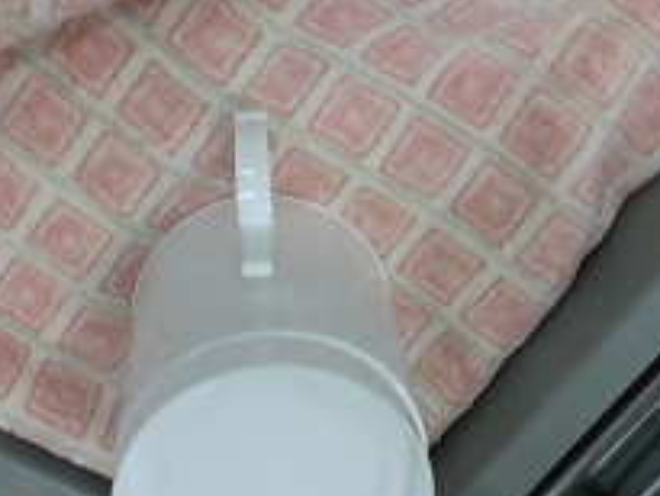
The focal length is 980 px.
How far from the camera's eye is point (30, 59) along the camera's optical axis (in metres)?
0.241

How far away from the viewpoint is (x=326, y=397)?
194mm

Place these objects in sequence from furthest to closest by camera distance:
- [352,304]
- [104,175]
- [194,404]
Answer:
[104,175] → [352,304] → [194,404]

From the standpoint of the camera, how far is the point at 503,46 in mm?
250

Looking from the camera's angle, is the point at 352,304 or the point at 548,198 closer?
the point at 352,304

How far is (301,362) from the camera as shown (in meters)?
0.192

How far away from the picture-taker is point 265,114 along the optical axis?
0.230 meters

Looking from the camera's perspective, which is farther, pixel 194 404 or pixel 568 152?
pixel 568 152

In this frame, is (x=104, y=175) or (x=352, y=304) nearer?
(x=352, y=304)

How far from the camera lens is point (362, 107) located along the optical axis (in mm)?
250

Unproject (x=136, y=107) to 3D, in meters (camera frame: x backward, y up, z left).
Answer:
(-0.241, 0.035, 0.048)

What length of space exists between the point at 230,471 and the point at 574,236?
11.3 cm

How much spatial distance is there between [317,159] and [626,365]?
0.096 metres

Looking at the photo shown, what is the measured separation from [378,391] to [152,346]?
0.167ft

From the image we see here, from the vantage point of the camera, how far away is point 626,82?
250mm

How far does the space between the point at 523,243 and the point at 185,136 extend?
9.3 cm

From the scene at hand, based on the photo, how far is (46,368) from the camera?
26.7 centimetres

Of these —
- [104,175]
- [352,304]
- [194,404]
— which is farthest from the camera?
[104,175]

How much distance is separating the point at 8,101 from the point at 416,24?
0.103 metres

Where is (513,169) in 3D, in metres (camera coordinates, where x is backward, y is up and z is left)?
(-0.257, 0.021, -0.048)

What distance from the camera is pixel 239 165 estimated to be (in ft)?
0.699

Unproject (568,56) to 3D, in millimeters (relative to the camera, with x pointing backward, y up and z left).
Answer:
(-250, 48, -60)

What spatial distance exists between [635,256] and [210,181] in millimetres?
113
